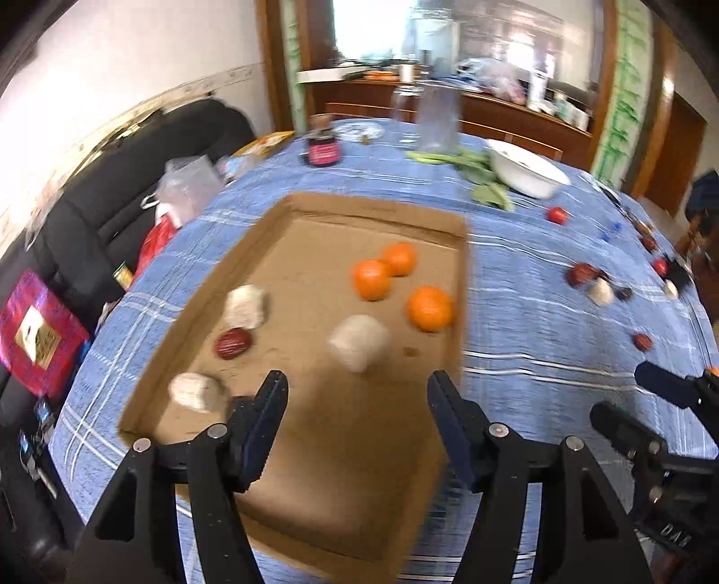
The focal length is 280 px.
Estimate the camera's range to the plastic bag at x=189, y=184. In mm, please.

602 millimetres.

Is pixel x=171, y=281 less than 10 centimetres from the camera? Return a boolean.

False

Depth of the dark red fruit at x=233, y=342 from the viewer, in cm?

20 centimetres.

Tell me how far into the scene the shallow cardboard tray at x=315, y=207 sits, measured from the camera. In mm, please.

300 millimetres.

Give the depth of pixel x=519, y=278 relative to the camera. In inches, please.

10 inches.

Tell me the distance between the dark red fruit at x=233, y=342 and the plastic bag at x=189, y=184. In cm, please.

65 centimetres.

